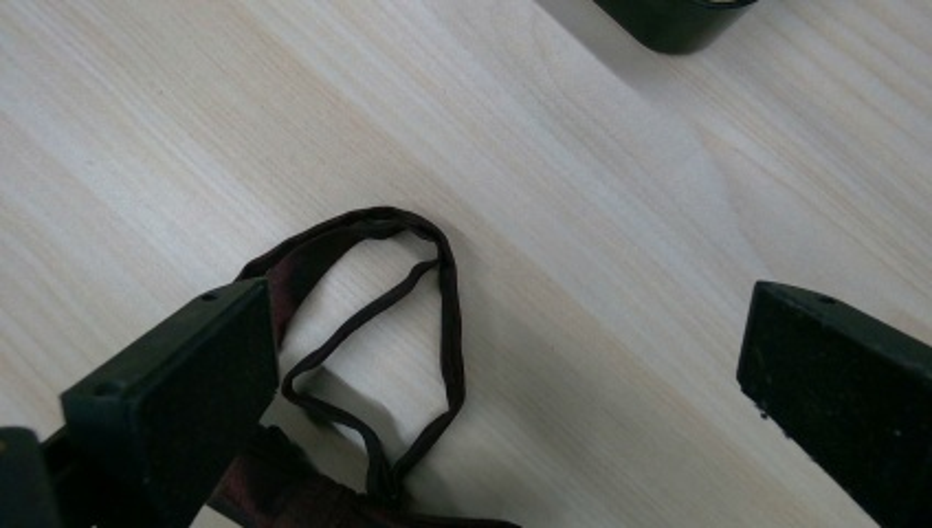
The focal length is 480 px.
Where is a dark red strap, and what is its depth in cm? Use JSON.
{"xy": [295, 265], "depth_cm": 15.2}
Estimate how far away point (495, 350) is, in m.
0.155
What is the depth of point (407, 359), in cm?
15.5
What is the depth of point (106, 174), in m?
0.160
